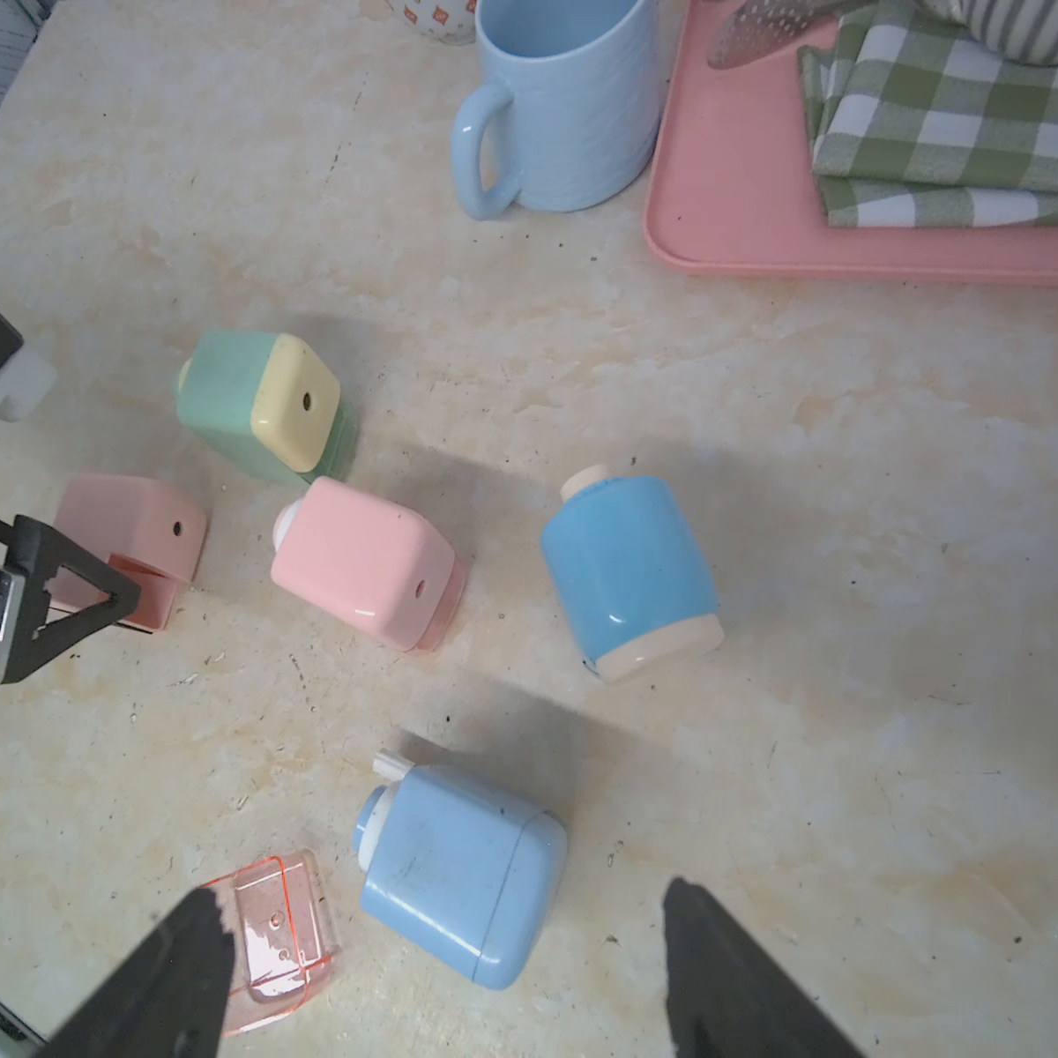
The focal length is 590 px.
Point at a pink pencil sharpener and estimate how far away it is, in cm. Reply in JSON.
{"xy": [364, 556], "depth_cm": 25.5}
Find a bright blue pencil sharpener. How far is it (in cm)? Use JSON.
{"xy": [458, 846], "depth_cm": 21.5}
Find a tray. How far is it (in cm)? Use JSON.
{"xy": [734, 218], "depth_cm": 32.7}
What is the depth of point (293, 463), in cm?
31.6
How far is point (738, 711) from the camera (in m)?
0.270
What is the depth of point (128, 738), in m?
0.352
